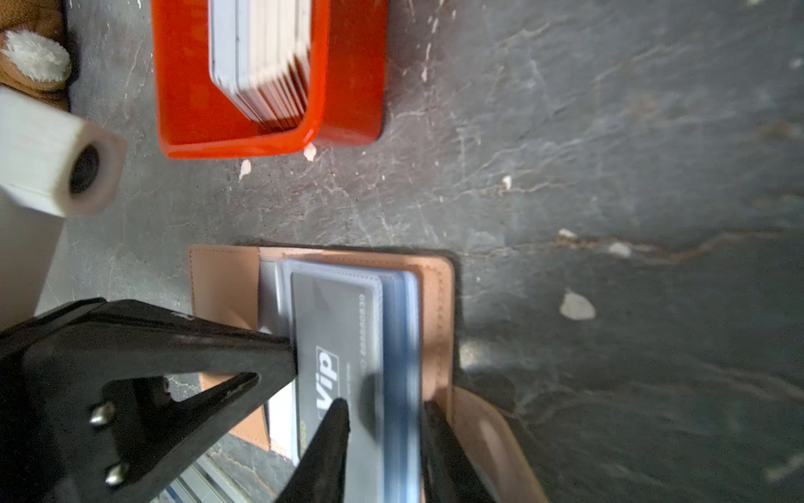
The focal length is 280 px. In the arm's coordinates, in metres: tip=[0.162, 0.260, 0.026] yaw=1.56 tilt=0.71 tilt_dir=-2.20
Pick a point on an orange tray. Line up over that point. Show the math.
Orange tray: at (202, 109)
Spot straight below the gripper: (383, 411)
Error right in the image ≈ -0.081 m
Error up in the image ≈ 0.106 m
Image right, in the arm's axes = (cos(yaw), sin(yaw)) = (cos(1.56), sin(1.56)) = (0.011, 1.000)
Image up, in the arm's axes = (-sin(yaw), cos(yaw)) = (-1.000, 0.011)
Move = error right × image right + error up × image up = -0.081 × (0.011, 1.000) + 0.106 × (-1.000, 0.011) = (-0.107, -0.080) m
Goal = tip + move = (0.162, 0.260) + (-0.107, -0.080) = (0.055, 0.180) m
Length of the move = √((-0.107)² + (-0.080)²) = 0.134 m
Lined up before moving (within 0.02 m)? 0.134 ≥ 0.02, so no
